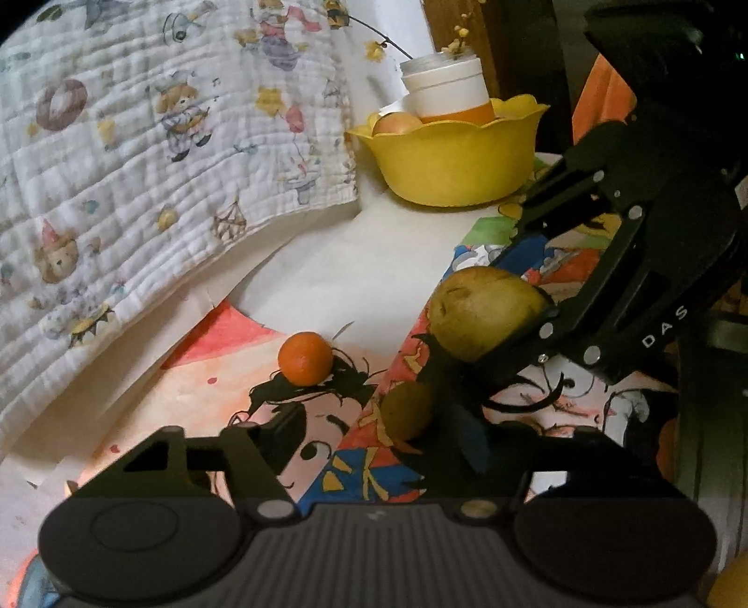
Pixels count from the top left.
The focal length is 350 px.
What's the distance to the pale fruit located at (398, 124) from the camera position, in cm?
29.8 centimetres
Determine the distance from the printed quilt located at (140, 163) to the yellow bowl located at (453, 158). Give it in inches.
9.8 inches
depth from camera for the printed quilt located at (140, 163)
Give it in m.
0.162 metres
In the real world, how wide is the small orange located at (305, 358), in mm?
34 millimetres
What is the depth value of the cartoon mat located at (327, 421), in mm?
186 millimetres
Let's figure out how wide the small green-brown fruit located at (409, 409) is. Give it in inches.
1.0 inches
